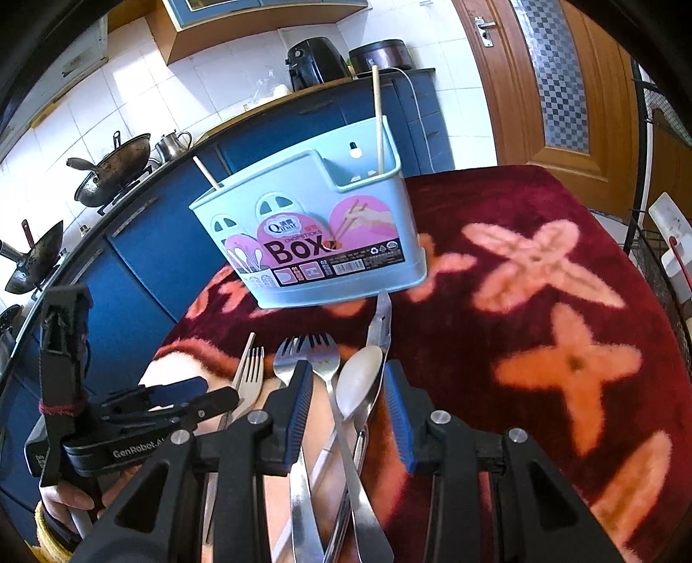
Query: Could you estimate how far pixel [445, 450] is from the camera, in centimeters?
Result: 6 cm
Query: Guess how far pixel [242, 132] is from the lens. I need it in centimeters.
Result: 60 cm
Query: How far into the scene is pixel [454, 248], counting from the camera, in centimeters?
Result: 25 cm
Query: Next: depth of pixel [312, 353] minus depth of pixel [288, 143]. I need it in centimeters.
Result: -52 cm
